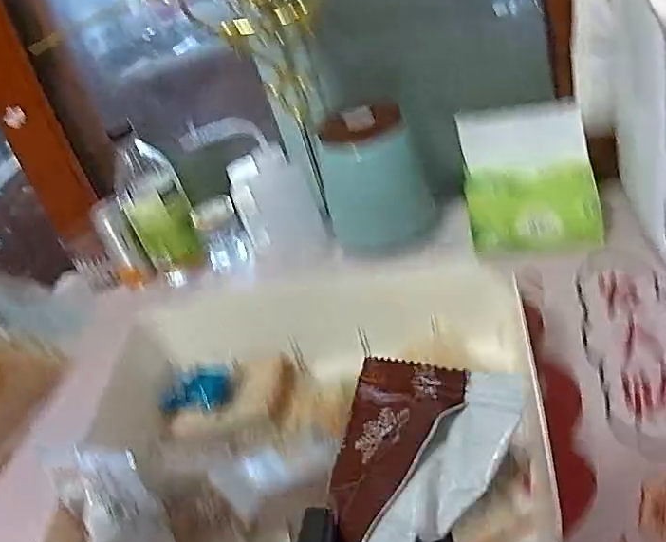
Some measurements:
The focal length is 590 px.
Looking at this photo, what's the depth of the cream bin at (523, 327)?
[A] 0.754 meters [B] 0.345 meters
[B]
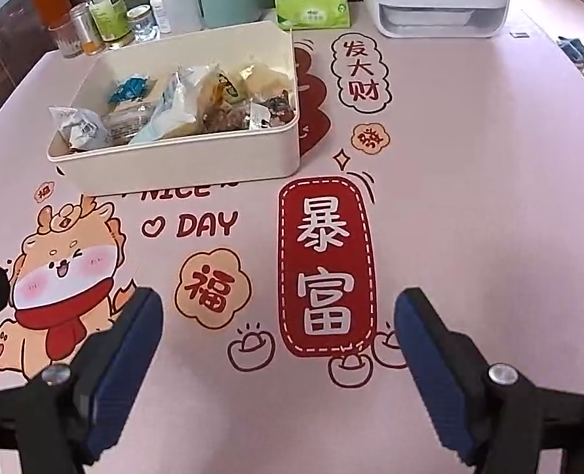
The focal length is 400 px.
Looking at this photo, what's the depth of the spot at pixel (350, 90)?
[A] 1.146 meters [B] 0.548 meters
[B]
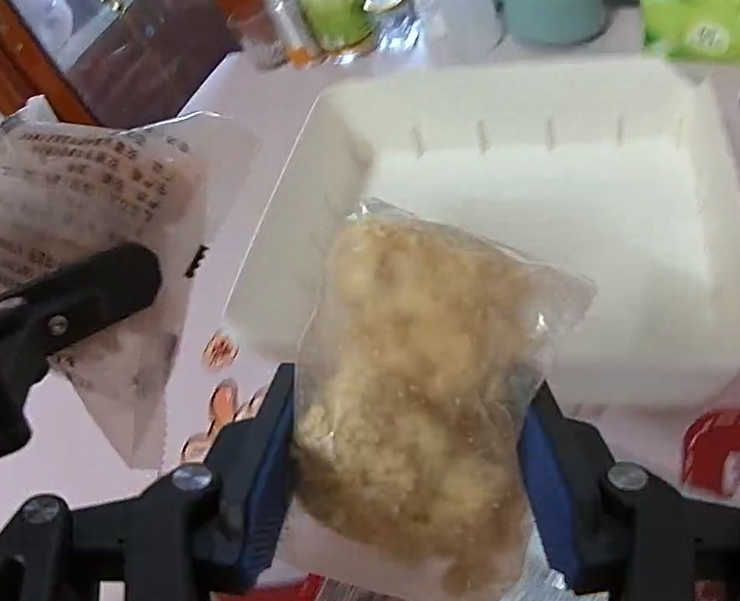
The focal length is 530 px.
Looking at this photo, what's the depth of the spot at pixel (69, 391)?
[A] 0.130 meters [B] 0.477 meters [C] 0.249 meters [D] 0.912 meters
[B]
